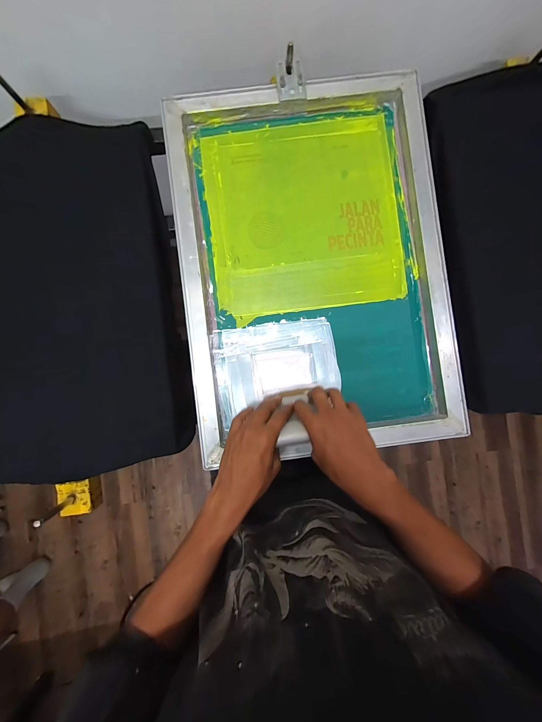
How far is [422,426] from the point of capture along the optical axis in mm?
467

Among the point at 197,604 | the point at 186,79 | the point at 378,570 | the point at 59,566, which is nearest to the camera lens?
the point at 378,570

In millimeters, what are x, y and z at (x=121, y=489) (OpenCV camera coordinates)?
(-732, 633, 1291)

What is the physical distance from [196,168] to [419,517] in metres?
0.652

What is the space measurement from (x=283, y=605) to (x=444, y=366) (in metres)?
0.431

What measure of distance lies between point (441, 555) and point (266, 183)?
0.614 meters

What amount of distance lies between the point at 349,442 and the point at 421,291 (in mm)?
336

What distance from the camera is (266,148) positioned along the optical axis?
0.493m

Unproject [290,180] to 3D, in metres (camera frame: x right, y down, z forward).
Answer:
(0.037, -0.337, 0.491)

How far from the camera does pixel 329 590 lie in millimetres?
216

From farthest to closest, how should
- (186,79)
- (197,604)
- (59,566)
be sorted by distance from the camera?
(59,566), (186,79), (197,604)

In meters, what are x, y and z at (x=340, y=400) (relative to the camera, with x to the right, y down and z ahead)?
(0.093, 0.053, 0.353)

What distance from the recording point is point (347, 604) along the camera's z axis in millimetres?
201

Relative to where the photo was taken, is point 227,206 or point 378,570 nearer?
point 378,570

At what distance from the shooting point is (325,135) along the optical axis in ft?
1.629

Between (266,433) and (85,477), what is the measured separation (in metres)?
0.382

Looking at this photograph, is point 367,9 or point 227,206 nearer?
point 227,206

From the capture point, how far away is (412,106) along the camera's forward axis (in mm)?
479

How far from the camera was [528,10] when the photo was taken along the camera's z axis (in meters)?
0.573

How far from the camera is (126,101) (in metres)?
0.573

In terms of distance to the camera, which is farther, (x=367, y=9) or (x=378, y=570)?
(x=367, y=9)

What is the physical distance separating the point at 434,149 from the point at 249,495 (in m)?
0.679

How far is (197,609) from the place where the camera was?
288 millimetres
